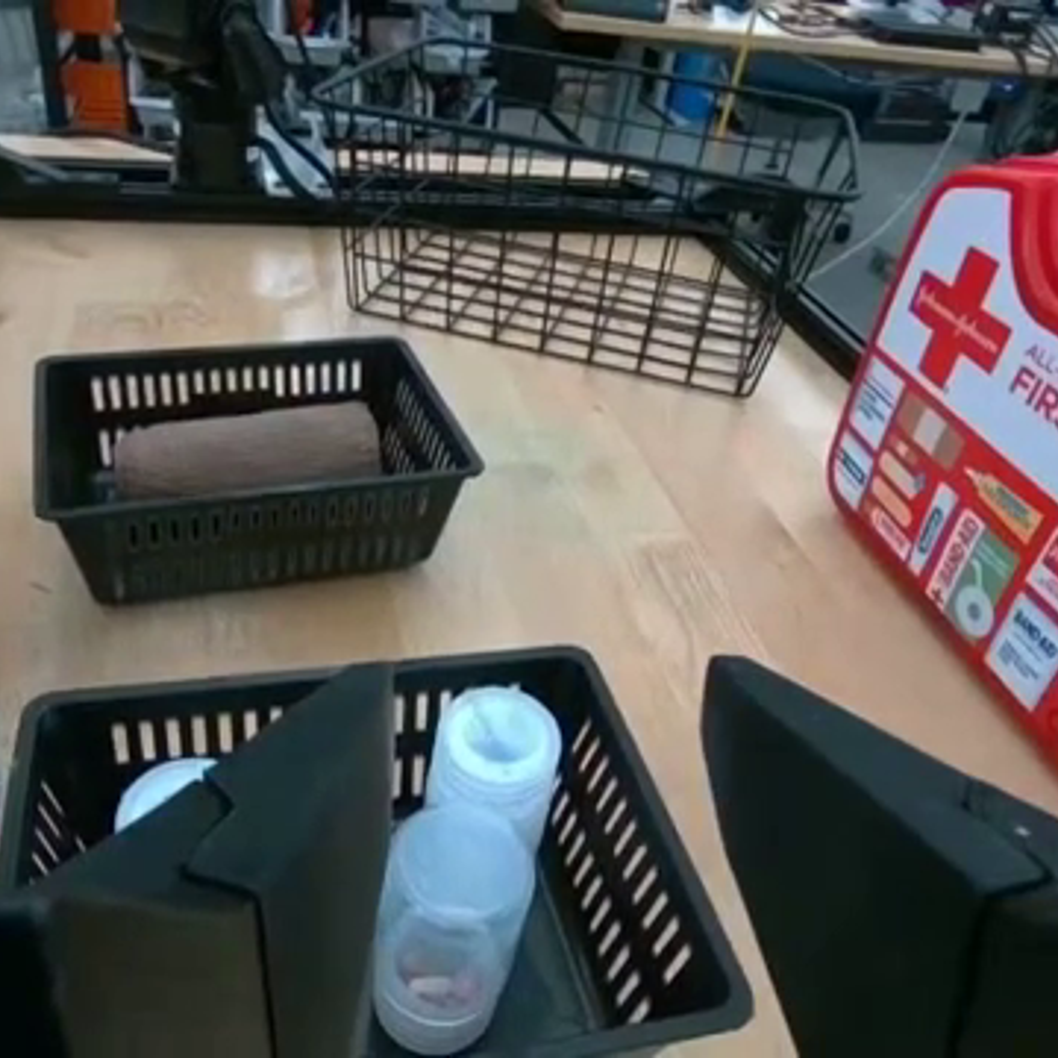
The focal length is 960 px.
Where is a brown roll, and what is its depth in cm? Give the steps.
Pixel: (242, 451)
Edges: (115, 469), (375, 440)
Size in the image = √((375 - 115)² + (469 - 440)²) = 262 px
Real size ≈ 10.5 cm
Depth = focal length × real size / size in the image = 960 × 10.5 / 262 = 38.5 cm
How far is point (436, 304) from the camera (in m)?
0.598
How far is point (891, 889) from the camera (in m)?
0.068
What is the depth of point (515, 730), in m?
0.237
